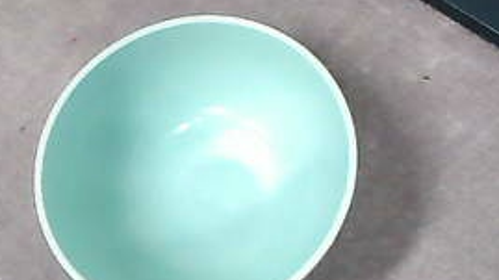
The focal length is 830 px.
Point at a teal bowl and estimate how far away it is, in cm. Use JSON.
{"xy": [199, 151], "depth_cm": 35.8}
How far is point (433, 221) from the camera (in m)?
0.331
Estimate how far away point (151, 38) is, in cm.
33.0
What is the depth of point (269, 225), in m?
0.336
